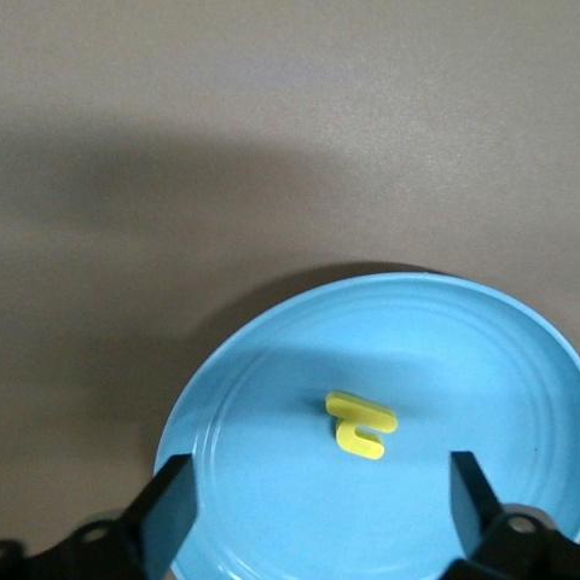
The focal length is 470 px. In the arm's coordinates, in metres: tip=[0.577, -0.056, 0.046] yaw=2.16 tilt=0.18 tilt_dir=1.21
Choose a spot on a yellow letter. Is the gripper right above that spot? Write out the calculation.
Yellow letter: pixel (359, 423)
Spot straight below the gripper: (317, 402)
Gap right in the image ~ 0.018 m
Gap up in the image ~ -0.007 m
Image right, in the arm's axes = (cos(yaw), sin(yaw)) = (cos(2.16), sin(2.16)) = (-0.556, 0.831)
Image up, in the arm's axes = (-sin(yaw), cos(yaw)) = (-0.831, -0.556)
Move = gap right * image right + gap up * image up = 0.018 * (-0.556, 0.831) + (-0.007) * (-0.831, -0.556) = (-0.004, 0.019) m
New position = tip + move = (0.577, -0.056) + (-0.004, 0.019) = (0.573, -0.037) m
Distance to move = sqrt((-0.004)**2 + 0.019**2) = 0.019 m
Lined up (within 0.02 m)? 0.019 < 0.02, so yes
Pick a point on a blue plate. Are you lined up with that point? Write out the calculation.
Blue plate: pixel (497, 364)
Spot straight below the gripper: (317, 402)
Gap right in the image ~ 0.081 m
Gap up in the image ~ 0.013 m
Image right, in the arm's axes = (cos(yaw), sin(yaw)) = (cos(2.16), sin(2.16)) = (-0.556, 0.831)
Image up, in the arm's axes = (-sin(yaw), cos(yaw)) = (-0.831, -0.556)
Move = gap right * image right + gap up * image up = 0.081 * (-0.556, 0.831) + 0.013 * (-0.831, -0.556) = (-0.056, 0.060) m
New position = tip + move = (0.577, -0.056) + (-0.056, 0.060) = (0.521, 0.004) m
Distance to move = sqrt((-0.056)**2 + 0.060**2) = 0.082 m
Lined up (within 0.02 m)? 0.082 >= 0.02, so no
